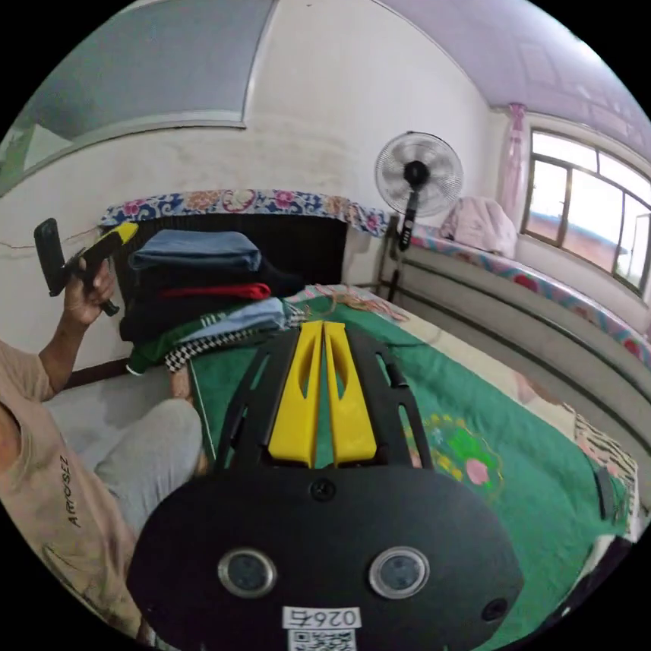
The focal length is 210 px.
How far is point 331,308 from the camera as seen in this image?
1.117m

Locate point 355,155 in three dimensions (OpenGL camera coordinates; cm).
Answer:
(22.1, 125.5, -127.2)

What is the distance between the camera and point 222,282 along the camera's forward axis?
2.109 feet

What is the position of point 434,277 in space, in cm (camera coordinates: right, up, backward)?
(85.4, 37.9, -152.4)

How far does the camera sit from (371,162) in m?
1.357

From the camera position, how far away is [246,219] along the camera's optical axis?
110.4cm

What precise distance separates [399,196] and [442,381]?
1.157 m

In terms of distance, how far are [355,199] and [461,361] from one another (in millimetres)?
1343

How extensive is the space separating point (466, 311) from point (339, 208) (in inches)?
46.22

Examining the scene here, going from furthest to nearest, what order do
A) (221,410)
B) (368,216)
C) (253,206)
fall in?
1. (368,216)
2. (253,206)
3. (221,410)

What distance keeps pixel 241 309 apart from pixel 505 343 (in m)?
1.607

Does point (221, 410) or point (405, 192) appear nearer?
point (221, 410)

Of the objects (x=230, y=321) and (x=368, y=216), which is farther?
(x=368, y=216)

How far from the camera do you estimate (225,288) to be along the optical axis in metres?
0.644

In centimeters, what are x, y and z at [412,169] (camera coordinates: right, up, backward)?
(50.9, 92.7, -100.0)

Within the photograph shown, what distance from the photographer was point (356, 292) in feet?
4.444

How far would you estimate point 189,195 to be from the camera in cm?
89.1

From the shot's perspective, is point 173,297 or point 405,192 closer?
point 173,297

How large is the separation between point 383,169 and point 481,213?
1587mm

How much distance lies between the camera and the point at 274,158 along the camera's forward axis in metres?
1.048

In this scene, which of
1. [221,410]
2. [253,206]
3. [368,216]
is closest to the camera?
[221,410]

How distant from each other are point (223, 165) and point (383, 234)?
129.7cm

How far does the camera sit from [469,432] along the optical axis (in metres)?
0.498
